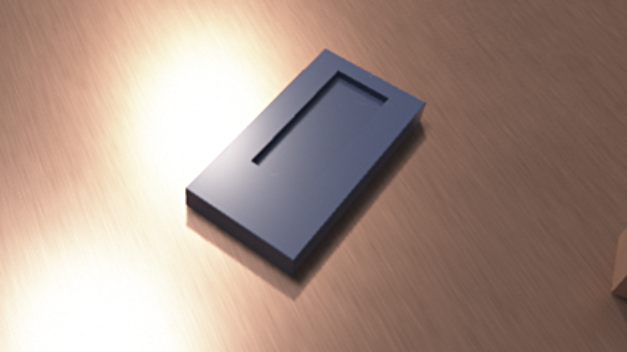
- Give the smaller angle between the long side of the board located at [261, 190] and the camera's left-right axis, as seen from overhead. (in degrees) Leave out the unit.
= 55
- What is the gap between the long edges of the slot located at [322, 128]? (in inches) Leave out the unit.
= 1.5
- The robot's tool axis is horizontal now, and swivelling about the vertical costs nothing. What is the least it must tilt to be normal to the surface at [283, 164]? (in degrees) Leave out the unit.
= 90
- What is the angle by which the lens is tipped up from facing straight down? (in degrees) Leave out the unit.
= 36
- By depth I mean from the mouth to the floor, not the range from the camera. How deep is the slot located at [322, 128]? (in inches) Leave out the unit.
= 0.2
